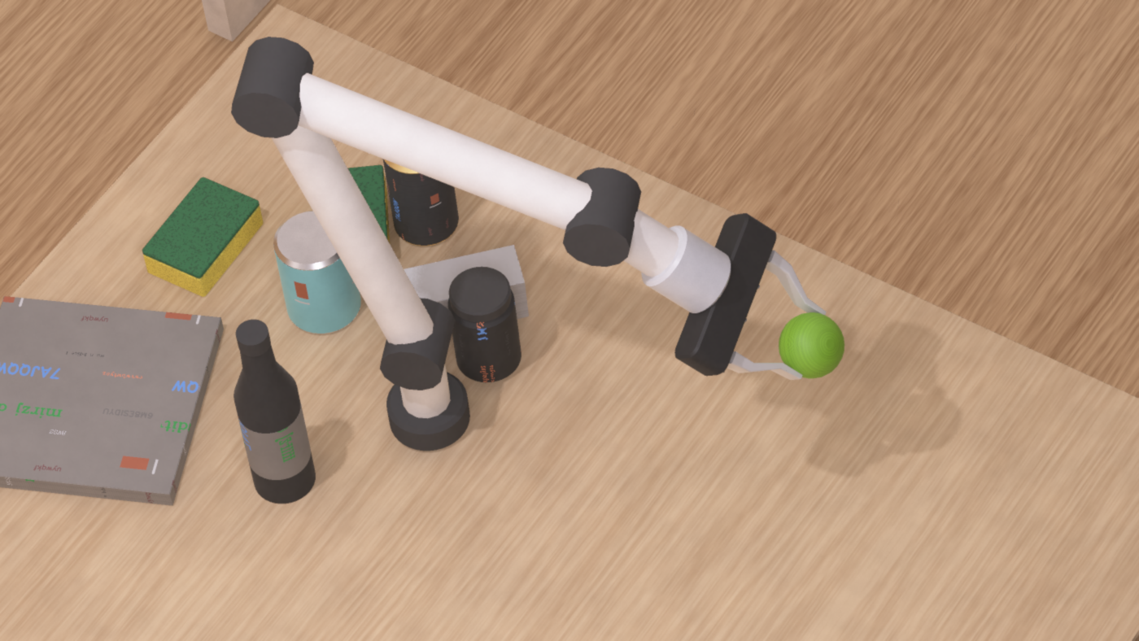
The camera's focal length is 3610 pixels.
Q1. Give me the range from the camera to the sponge at (202, 237).
A1. Roughly 3.60 meters.

Q2. Is the jar at (484, 324) in excess of 2 meters from the lens? Answer yes or no.
A2. Yes.

Q3. How much distance separates the camera from point (96, 447)?
A3. It's roughly 3.47 meters from the lens.

Q4. Tell me how far it is between the can at (314, 276) and the box at (100, 397).
A4. roughly 0.24 meters

Q5. For this image, determine the depth of the box at (100, 397).
A5. Somewhere near 3.51 meters.

Q6. Quick one: depth of the can at (314, 276)?
A6. Roughly 3.49 meters.

